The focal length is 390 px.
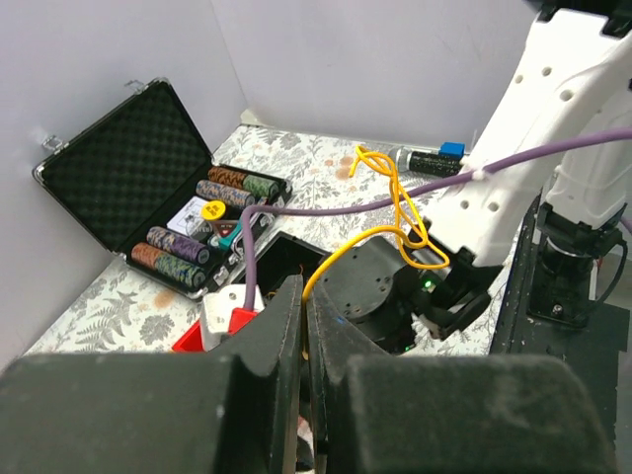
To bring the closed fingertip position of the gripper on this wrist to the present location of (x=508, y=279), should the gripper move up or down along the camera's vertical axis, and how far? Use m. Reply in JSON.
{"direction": "down", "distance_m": 0.040}

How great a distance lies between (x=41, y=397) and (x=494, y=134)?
0.313 m

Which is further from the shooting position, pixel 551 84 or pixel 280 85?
pixel 280 85

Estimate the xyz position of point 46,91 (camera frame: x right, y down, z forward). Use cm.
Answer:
(-41.8, -23.9, 61.3)

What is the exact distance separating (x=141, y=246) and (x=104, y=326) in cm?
15.6

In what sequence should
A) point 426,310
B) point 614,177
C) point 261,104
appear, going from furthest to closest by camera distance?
1. point 261,104
2. point 614,177
3. point 426,310

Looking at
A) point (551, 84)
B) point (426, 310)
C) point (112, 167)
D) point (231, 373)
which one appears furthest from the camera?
point (112, 167)

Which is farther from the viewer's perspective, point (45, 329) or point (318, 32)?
point (318, 32)

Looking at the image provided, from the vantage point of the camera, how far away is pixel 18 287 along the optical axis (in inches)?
25.33

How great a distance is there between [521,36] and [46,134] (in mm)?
787

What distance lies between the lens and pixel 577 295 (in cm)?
52.7

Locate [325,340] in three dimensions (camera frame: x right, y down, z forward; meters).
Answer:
(0.004, 0.022, 0.084)

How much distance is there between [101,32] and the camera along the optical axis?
0.667 meters

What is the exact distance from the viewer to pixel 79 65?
2.129ft

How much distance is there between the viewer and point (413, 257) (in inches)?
12.81

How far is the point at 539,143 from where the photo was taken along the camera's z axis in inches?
10.41

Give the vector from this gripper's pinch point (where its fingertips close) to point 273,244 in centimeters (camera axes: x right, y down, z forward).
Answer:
(-5.4, -1.2, 46.3)

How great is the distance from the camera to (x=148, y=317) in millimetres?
670

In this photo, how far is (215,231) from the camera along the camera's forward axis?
0.741 metres

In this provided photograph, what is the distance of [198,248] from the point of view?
0.690 metres

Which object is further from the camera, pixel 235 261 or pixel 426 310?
pixel 235 261

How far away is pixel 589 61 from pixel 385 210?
1.561ft

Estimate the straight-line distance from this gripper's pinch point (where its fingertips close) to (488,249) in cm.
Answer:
20.3

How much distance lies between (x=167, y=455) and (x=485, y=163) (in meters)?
0.304

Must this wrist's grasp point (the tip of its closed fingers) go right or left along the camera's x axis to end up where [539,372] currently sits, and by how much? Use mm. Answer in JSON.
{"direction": "right", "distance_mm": 21}

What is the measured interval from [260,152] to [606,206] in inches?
27.23

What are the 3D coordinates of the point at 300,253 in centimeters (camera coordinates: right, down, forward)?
(-1.2, 2.0, 62.1)
